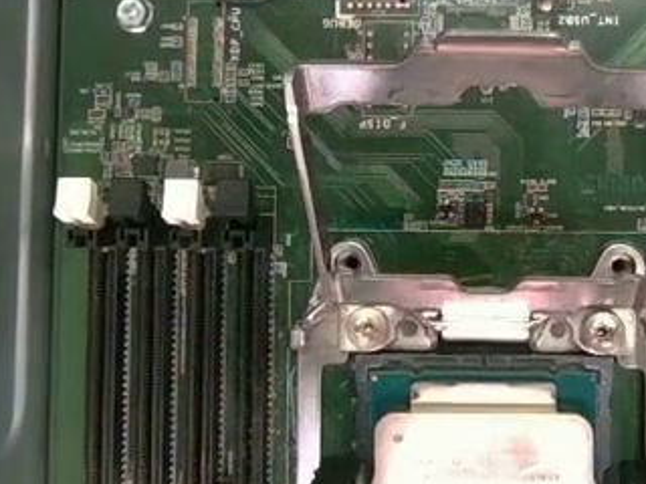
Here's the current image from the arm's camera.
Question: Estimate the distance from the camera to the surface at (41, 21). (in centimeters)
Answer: 17.2 centimeters

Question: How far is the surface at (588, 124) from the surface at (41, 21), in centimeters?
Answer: 11.5 centimeters

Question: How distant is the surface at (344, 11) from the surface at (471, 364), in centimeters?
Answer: 7.7 centimeters

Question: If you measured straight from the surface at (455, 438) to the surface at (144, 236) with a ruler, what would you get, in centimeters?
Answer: 7.2 centimeters

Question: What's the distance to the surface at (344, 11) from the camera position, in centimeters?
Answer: 16.6 centimeters

